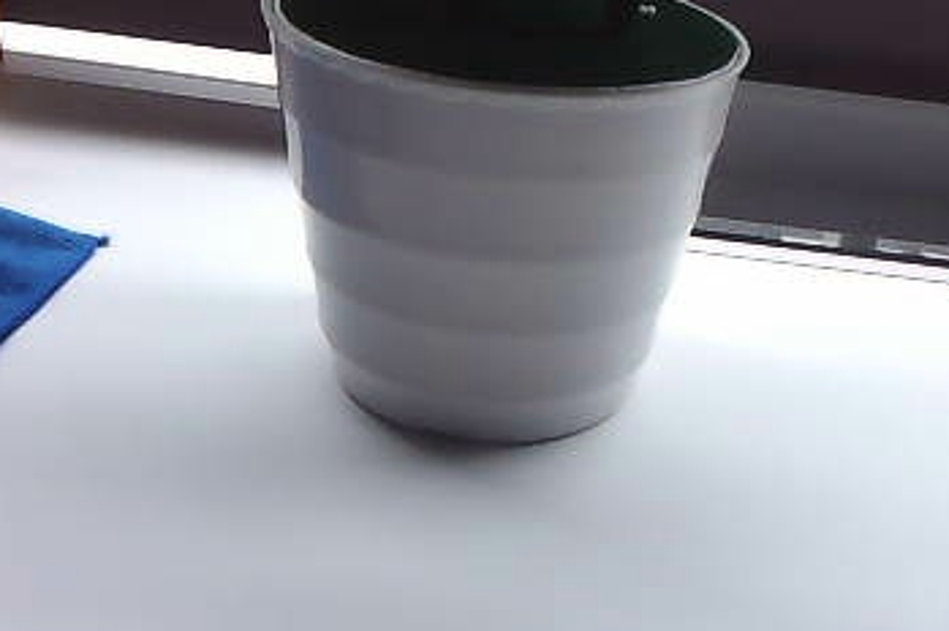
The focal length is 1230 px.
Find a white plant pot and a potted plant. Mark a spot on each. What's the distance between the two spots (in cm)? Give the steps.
White plant pot: at (498, 229), depth ≈ 36.6 cm
Potted plant: at (504, 121), depth ≈ 34.5 cm
Offset in the image plane ≈ 2.9 cm
Depth offset = 36.6 - 34.5 = 2.1 cm
Total distance = √(offset in the image plane² + depth offset²) = √(2.9² + 2.1²) = 3.6 cm
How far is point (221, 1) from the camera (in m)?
0.695
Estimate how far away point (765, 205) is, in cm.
64.1
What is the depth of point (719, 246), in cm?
59.0
